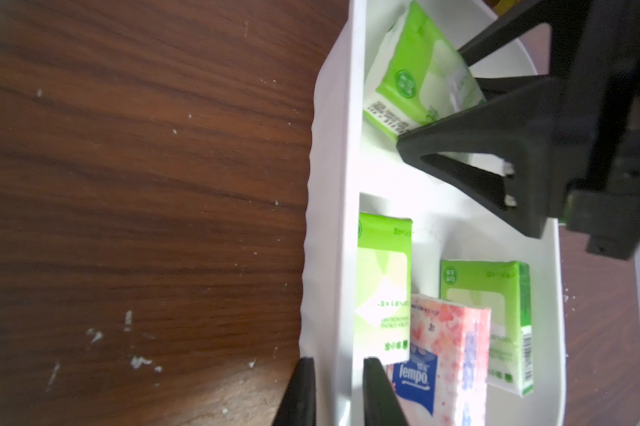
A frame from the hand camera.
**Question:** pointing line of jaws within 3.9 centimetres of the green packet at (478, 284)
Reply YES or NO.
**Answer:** NO

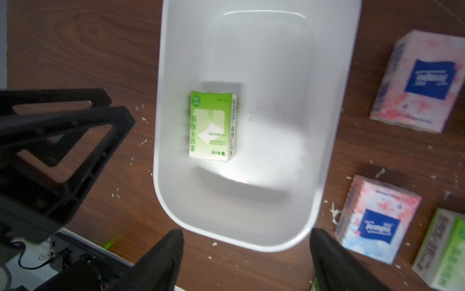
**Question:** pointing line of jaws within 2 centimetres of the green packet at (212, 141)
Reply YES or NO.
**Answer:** NO

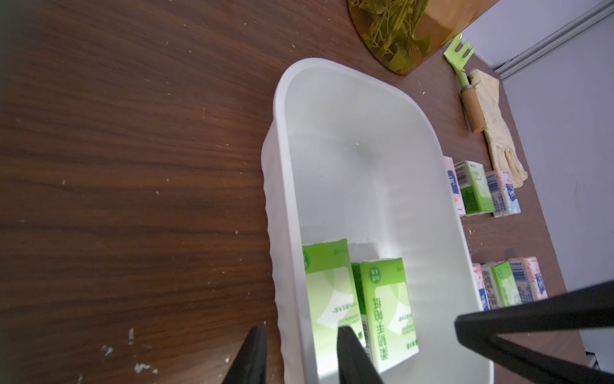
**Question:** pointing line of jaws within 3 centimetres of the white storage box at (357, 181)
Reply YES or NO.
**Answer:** NO

